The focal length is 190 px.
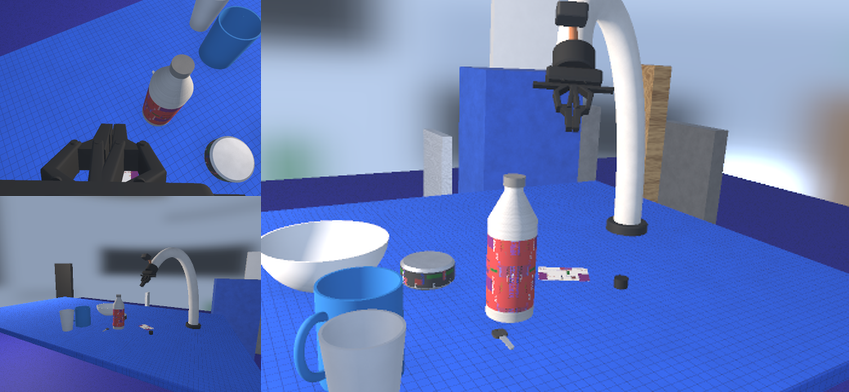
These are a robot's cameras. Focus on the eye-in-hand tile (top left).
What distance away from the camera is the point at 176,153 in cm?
39.7

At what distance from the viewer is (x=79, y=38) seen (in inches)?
19.62

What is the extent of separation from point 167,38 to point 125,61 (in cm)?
13.4

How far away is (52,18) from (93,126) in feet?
4.906

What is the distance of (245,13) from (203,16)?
0.091 m

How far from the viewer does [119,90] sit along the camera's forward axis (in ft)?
1.465

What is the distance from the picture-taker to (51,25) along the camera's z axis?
155.0 cm

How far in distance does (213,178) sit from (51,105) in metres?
0.377

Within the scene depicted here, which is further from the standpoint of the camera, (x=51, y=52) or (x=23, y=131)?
(x=51, y=52)

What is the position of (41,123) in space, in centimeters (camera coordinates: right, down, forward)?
(-19.6, 5.6, 41.0)

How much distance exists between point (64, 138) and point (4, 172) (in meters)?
0.129

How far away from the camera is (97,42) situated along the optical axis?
496 millimetres

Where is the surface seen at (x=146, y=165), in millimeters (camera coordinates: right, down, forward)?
(8, 35, 98)

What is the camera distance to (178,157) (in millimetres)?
394

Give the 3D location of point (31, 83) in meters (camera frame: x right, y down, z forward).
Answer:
(-0.238, -0.035, 0.445)

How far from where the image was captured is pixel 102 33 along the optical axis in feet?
1.667

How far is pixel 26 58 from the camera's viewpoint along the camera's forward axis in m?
0.470

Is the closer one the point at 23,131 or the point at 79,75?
the point at 23,131

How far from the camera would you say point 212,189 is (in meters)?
0.374

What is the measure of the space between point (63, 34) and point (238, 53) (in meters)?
0.433
